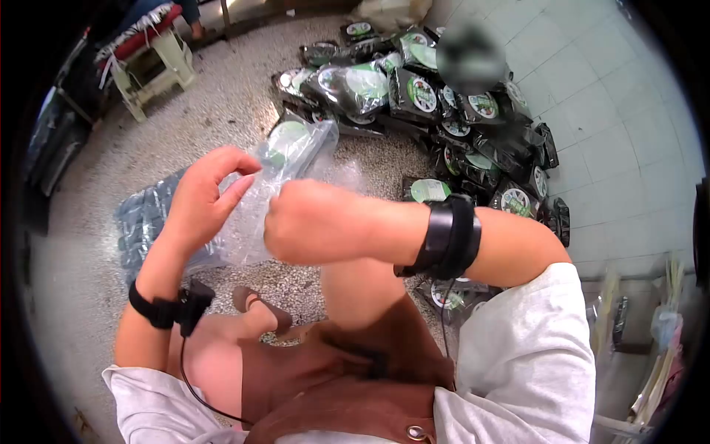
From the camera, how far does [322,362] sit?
30.7 centimetres

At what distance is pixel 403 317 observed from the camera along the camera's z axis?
0.355 meters

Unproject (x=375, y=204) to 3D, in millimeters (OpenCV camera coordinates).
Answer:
(8, -26, 191)

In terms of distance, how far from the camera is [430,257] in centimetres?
19.5

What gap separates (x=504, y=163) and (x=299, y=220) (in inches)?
31.18

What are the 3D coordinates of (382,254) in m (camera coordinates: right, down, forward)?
(0.015, 0.016, 0.196)

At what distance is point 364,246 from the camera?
19.2 cm

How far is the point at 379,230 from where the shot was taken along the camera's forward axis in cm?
18.9

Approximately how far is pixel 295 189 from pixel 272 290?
2.070ft

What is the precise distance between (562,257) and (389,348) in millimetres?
290

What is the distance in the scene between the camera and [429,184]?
0.811 m

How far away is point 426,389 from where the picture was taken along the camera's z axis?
0.222 meters

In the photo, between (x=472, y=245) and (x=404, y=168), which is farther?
(x=404, y=168)

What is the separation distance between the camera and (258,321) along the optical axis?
20.67 inches

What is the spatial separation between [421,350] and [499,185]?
74.2 centimetres

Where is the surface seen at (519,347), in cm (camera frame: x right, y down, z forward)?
(13.6, 9.9, 14.7)

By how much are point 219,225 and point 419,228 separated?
18.7 cm

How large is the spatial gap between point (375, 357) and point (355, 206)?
10.30 inches

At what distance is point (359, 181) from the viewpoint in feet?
2.774
